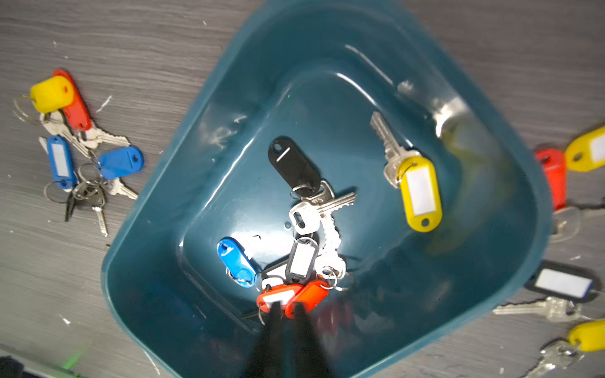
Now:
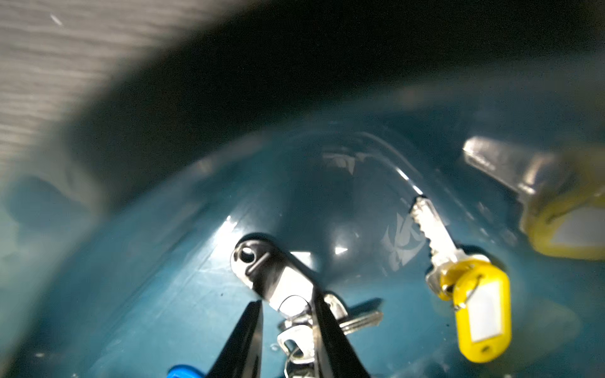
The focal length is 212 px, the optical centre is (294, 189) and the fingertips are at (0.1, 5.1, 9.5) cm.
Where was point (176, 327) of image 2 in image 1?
[230, 204]
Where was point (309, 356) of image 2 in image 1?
[309, 228]
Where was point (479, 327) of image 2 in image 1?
[419, 203]
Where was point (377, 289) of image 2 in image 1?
[353, 181]
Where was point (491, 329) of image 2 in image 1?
[427, 207]
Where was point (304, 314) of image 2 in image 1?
[309, 195]
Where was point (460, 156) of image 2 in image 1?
[394, 89]
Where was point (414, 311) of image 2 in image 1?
[377, 200]
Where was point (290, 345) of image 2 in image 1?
[297, 217]
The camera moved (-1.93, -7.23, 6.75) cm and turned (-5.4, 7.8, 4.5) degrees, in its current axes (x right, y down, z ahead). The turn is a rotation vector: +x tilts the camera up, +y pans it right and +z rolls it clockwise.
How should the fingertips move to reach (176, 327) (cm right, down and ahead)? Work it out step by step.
Same point in image 1: (230, 204)
Lens distortion: small
With the camera's turn undone = (230, 204) rotated by (5.4, -7.8, -4.5) degrees = (198, 191)
Parallax in y = 191 - 327 = -136 px
Pixels from centre = 191 - 189 = 2 px
Depth = (focal length · move down - pixels from centre · move ahead) / parallax = (212 · (-7.23) - 2 · 6.75) / (-136) = (-1532.76 - 13.5) / (-136) = -1546.26 / (-136) = 11.4 cm
Right of the camera ≈ -6.4 cm
Down from the camera ≈ 6.9 cm
Offset = (right, down, depth) - fingertips = (-6.4, 6.9, 11.4) - (0.1, 5.1, 9.5) = (-6.5, 1.8, 1.9) cm
Between the fingers? no
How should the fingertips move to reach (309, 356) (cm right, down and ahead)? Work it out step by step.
Same point in image 1: (309, 228)
Lens distortion: small
With the camera's turn undone = (309, 228) rotated by (5.4, -7.8, -4.5) degrees = (282, 207)
Parallax in y = 207 - 356 = -149 px
Pixels from centre = 207 - 189 = 18 px
Depth = (focal length · move down - pixels from centre · move ahead) / parallax = (212 · (-7.23) - 18 · 6.75) / (-149) = (-1532.76 - 121.5) / (-149) = -1654.26 / (-149) = 11.1 cm
Right of the camera ≈ 0.8 cm
Down from the camera ≈ 8.2 cm
Offset = (right, down, depth) - fingertips = (0.8, 8.2, 11.1) - (0.1, 5.1, 9.5) = (0.7, 3.1, 1.6) cm
Between the fingers? no
